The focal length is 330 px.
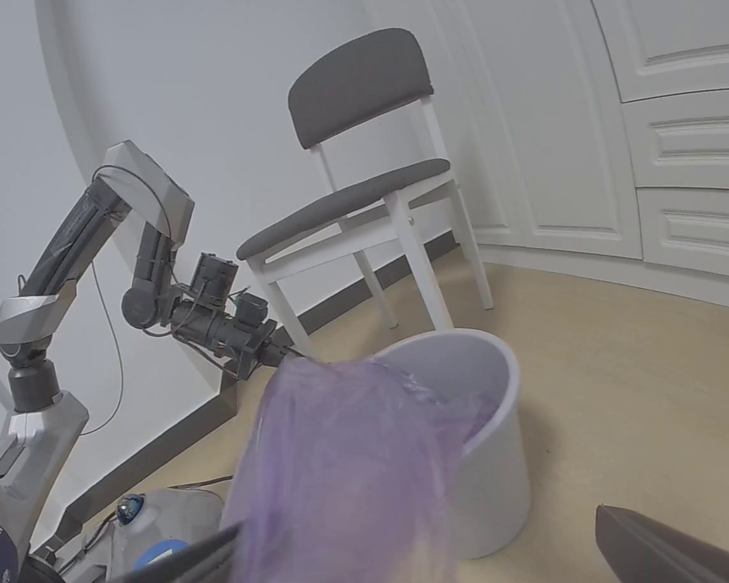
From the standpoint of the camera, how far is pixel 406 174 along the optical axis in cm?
50.2

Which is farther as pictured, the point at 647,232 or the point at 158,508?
the point at 647,232

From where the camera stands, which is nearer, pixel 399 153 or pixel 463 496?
pixel 463 496

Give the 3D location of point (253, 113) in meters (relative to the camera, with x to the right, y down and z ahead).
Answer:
(-0.432, -0.671, 1.204)

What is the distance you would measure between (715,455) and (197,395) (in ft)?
4.239

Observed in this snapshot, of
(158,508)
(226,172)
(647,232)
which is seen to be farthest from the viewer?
(226,172)

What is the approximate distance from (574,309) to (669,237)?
0.286 metres

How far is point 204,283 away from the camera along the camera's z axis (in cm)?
45.4

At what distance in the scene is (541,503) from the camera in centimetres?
34.2

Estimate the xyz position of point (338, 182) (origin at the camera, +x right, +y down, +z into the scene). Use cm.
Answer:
(-11.3, -43.6, 134.4)

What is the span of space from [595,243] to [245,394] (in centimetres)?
123.7

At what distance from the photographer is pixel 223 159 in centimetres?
119.2

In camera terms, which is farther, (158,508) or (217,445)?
(217,445)

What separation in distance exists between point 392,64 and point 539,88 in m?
0.348

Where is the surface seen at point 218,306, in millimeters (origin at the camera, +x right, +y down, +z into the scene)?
(-209, 17, 467)

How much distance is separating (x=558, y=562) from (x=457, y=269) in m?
1.150

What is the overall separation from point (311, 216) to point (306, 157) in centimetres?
84.9

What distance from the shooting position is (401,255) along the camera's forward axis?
150.3 centimetres

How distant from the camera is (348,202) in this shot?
0.511 meters

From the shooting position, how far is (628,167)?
1.812ft

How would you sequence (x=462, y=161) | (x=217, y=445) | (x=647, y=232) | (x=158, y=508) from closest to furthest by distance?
1. (x=158, y=508)
2. (x=647, y=232)
3. (x=217, y=445)
4. (x=462, y=161)

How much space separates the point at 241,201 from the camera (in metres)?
1.232

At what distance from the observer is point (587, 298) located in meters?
0.723
